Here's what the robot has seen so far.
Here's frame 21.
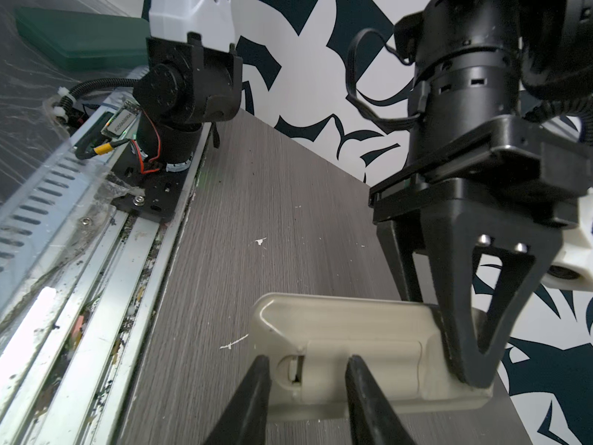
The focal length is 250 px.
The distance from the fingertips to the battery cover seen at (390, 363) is 35 millimeters.
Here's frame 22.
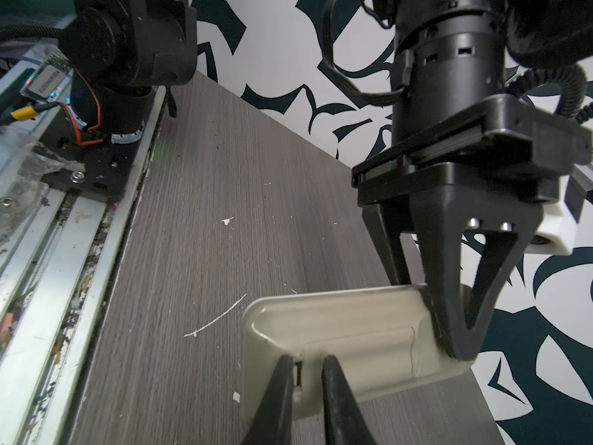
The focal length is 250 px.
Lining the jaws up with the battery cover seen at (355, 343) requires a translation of 18 millimeters right and 6 millimeters up.
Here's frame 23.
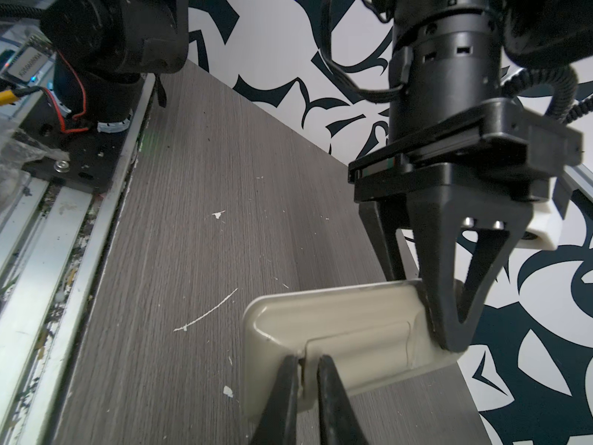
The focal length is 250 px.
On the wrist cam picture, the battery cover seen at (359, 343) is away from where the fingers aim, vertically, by 3 millimeters up.
